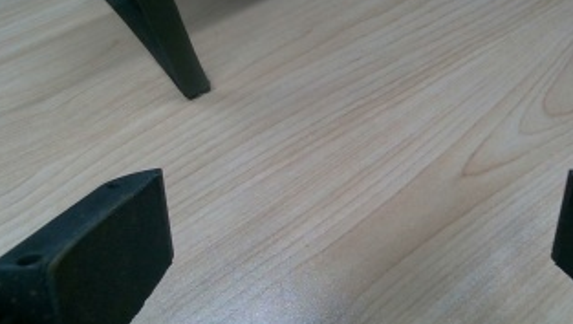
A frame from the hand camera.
Please tell me the depth of the rack seen at (193, 85) as seen from the camera. Report lengths in mm. Roughly is fine. Just the number.
208
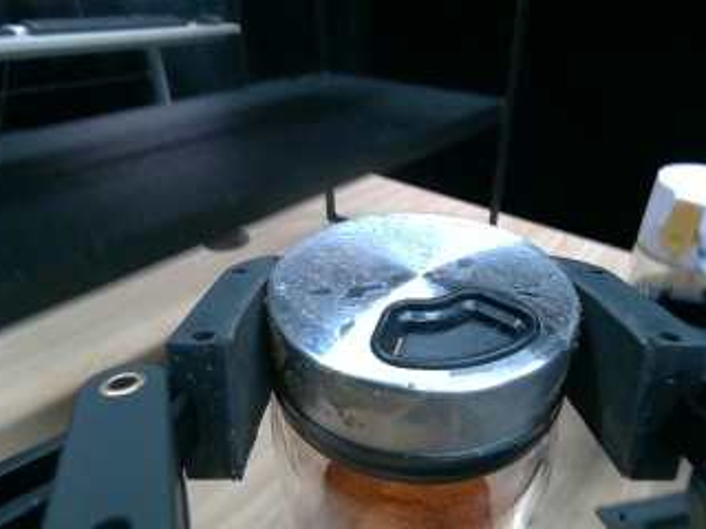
Please tell me the depth of pixel (329, 274) as seen from the camera. Report lengths in mm. Roughly is fine. Just the number.
90
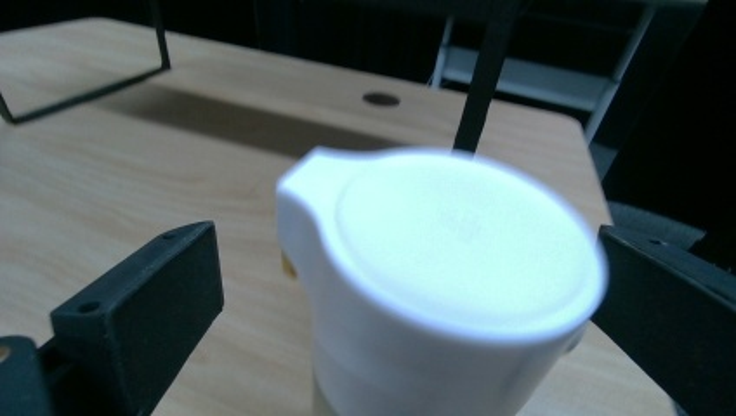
Please tell me the depth of pixel (276, 149) as seen from the camera. Report lengths in mm. Roughly is fine. Just the number.
339
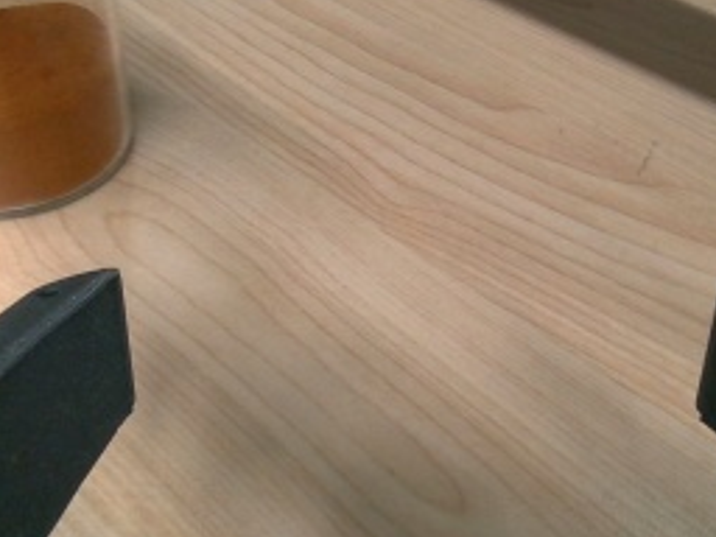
Please tell me the depth of pixel (269, 381) as seen from the camera. Report lengths in mm. Roughly is fine. Just the number.
142
